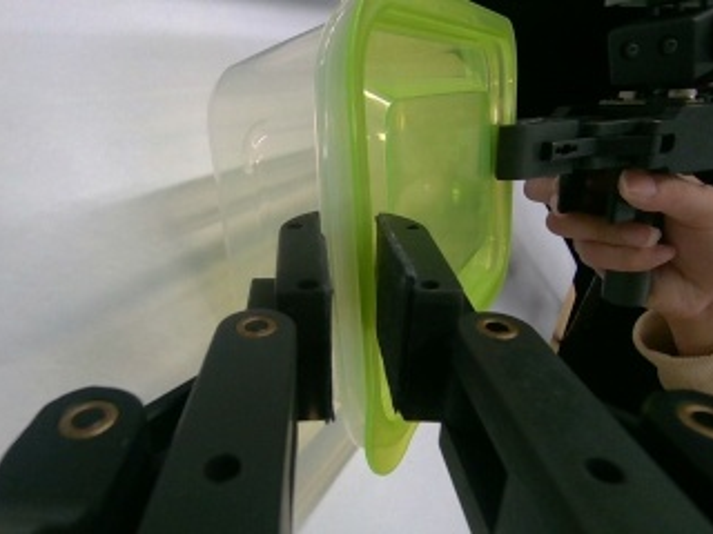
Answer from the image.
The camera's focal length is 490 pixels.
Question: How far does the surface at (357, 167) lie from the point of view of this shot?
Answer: 103 mm.

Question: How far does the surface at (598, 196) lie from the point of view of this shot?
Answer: 276 mm.

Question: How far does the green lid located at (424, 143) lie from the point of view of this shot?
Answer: 192 mm.

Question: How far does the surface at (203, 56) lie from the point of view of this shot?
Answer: 190 mm.

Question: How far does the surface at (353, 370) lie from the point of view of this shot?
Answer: 111 mm.

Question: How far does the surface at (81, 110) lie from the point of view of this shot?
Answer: 138 mm.

